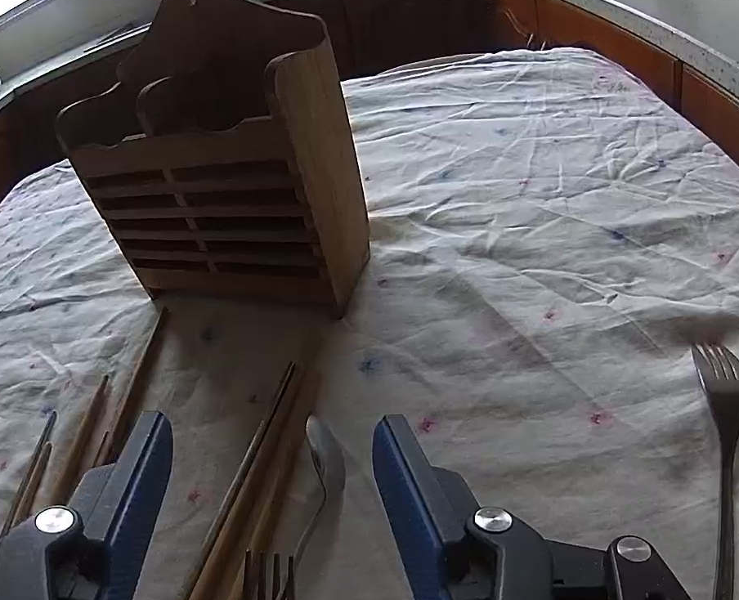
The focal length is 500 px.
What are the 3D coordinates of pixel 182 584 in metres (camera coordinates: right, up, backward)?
(-0.069, -0.115, -0.169)

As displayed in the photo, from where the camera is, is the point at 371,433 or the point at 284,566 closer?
the point at 284,566

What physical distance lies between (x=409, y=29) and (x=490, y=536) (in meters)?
1.374

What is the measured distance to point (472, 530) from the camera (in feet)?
0.258

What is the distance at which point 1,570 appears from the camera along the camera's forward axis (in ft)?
0.172

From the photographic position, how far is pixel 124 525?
74 mm

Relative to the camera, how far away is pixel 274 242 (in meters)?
0.247

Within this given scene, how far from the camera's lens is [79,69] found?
1192 millimetres

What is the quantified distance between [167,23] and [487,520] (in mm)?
281

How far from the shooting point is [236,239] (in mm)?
252

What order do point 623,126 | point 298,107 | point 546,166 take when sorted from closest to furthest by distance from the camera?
point 298,107 < point 546,166 < point 623,126

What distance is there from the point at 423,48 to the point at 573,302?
1217 mm

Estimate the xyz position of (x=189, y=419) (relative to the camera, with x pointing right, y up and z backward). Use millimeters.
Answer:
(-87, -60, -232)

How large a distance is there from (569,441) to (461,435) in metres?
0.047

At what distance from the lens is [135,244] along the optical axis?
280mm

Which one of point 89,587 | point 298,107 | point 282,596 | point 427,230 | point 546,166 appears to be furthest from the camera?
point 546,166

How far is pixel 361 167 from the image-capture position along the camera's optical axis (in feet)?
1.266

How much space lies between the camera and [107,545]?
2.62 inches

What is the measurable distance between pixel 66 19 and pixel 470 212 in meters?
2.054

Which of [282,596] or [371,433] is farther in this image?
[371,433]

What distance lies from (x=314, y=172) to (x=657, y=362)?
185 millimetres

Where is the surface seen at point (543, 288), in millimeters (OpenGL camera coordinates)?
(93, 6, -258)

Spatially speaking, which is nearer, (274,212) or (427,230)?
(274,212)
